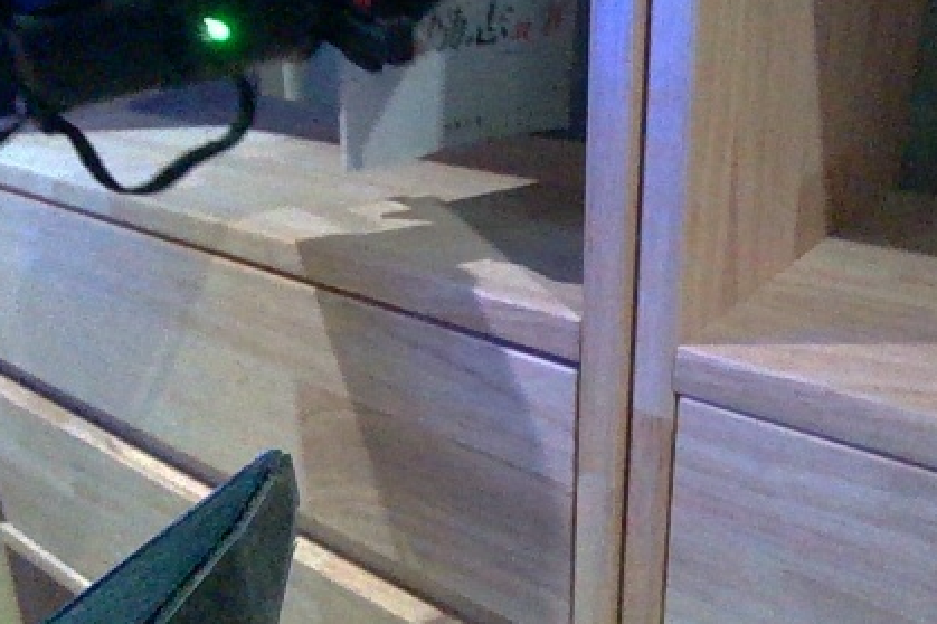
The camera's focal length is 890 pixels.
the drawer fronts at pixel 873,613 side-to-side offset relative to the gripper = right by 9.9 cm
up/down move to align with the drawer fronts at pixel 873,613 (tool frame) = down by 19.7 cm
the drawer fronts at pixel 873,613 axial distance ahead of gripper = 14.5 cm
